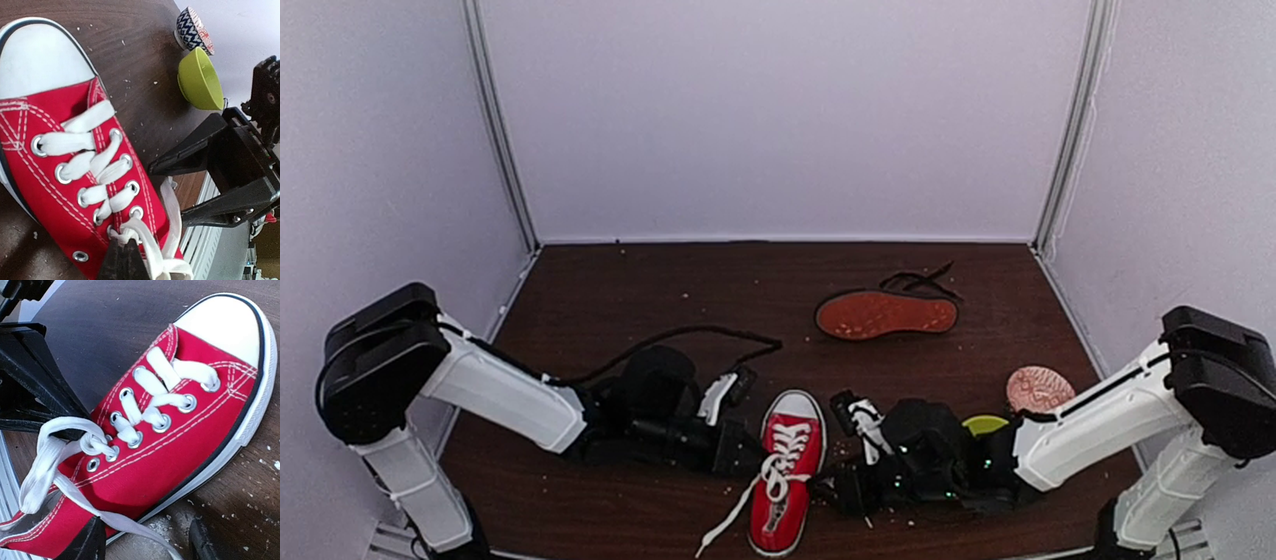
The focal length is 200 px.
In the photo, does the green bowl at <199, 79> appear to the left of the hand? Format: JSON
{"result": false}
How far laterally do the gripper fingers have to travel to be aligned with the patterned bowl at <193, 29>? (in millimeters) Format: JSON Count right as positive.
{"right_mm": 127}
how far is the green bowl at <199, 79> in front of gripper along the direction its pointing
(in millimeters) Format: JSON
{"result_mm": 211}
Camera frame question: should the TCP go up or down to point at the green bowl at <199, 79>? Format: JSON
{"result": "up"}
